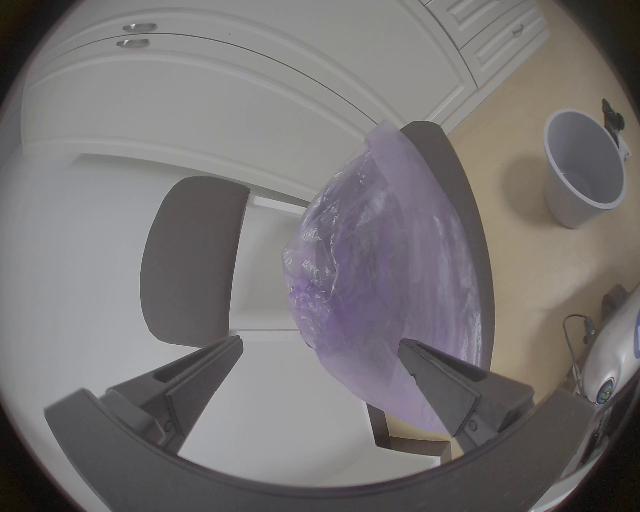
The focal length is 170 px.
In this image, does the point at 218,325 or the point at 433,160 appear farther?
the point at 218,325

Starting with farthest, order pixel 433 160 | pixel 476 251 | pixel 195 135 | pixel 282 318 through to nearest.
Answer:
pixel 282 318 → pixel 195 135 → pixel 433 160 → pixel 476 251

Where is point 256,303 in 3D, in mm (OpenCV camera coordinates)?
(-233, 171, 603)

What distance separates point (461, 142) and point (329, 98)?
52.0cm

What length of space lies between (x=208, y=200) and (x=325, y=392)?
73.4cm

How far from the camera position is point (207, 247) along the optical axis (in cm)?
32.1

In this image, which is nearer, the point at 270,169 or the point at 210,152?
the point at 210,152

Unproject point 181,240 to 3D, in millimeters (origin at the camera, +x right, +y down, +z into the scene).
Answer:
(-287, -33, 298)

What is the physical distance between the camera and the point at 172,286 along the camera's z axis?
27.2 cm

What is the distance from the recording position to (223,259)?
33.4 cm

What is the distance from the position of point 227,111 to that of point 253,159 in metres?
0.174

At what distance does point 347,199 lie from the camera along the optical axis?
0.257 meters

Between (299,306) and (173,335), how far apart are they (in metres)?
0.259

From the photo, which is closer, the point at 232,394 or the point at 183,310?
the point at 183,310

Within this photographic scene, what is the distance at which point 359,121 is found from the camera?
17.75 inches

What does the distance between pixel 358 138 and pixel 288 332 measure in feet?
2.051

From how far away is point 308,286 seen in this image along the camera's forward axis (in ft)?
0.964

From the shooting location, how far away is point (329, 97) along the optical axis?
1.230ft

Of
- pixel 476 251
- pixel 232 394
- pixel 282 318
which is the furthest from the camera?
pixel 282 318

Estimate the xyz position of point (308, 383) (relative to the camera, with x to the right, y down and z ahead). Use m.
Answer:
(-0.043, 0.468, 0.551)

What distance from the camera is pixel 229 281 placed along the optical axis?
1.108 feet

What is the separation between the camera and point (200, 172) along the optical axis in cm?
48.7

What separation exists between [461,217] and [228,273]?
39.7 cm
